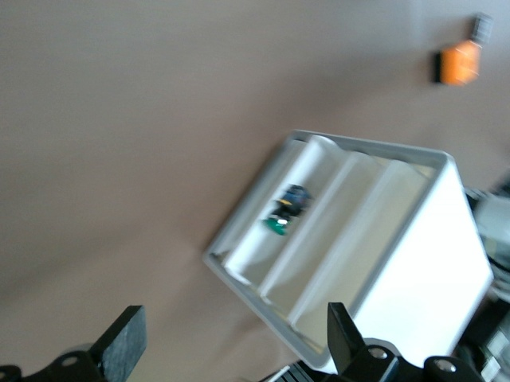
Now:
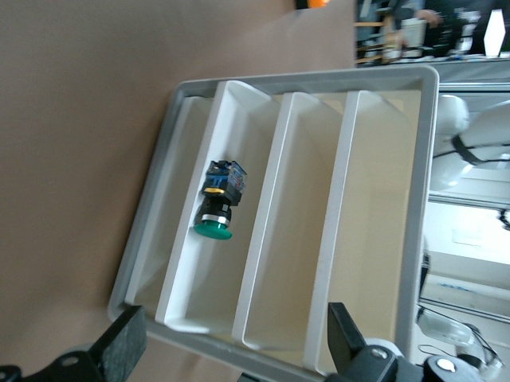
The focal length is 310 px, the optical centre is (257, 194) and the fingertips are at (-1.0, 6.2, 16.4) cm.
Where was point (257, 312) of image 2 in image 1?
[279, 284]
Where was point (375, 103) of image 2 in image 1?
[409, 171]
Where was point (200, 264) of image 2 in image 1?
[262, 246]
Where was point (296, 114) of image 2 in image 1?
[352, 167]
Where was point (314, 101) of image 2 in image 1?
[370, 160]
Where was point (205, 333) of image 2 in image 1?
[246, 284]
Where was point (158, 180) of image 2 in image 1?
[258, 187]
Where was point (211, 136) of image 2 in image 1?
[295, 168]
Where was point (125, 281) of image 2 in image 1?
[217, 240]
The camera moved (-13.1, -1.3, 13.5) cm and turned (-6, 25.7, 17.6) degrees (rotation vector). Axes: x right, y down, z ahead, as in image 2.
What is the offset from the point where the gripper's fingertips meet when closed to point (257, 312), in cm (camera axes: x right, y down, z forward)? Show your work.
Match in image 1: (279, 284)
Lens distortion: small
Corrected for the turn = (279, 284) rotated by (6, -25.7, -17.6) degrees = (161, 264)
Disparity in x = 161 - 257 = -96 px
Pixels from centre = 161 - 257 = -96 px
Depth = (focal length * move right - pixels from centre * move ahead) / disparity = (310 * (-13.1) - (-96) * 13.5) / (-96) = (-4061 - (-1296)) / (-96) = -2765 / (-96) = 28.8 cm
Right of the camera = (x - centre x) * depth / focal length = (257 - 257) * 28.8 / 310 = 0.0 cm
Down from the camera = (y - centre y) * depth / focal length = (312 - 194) * 28.8 / 310 = 11.0 cm
Offset = (right, down, depth) - fingertips = (0.0, 11.0, 28.8) - (-1.0, 6.2, 16.4) = (1.0, 4.8, 12.4) cm
Between the fingers? no
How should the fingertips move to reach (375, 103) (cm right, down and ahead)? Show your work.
Match in image 1: (409, 171)
Lens distortion: small
Corrected for the turn = (409, 171) rotated by (6, -25.7, -17.6) degrees = (245, 121)
Disparity in x = 245 - 375 = -130 px
Pixels from centre = 245 - 257 = -12 px
Depth = (focal length * move right - pixels from centre * move ahead) / disparity = (310 * (-13.1) - (-12) * 13.5) / (-130) = (-4061 - (-162)) / (-130) = -3899 / (-130) = 30.0 cm
Right of the camera = (x - centre x) * depth / focal length = (375 - 257) * 30.0 / 310 = 11.4 cm
Down from the camera = (y - centre y) * depth / focal length = (103 - 194) * 30.0 / 310 = -8.8 cm
Offset = (right, down, depth) - fingertips = (11.4, -8.8, 30.0) - (-1.0, 6.2, 16.4) = (12.4, -15.0, 13.6) cm
Between the fingers? no
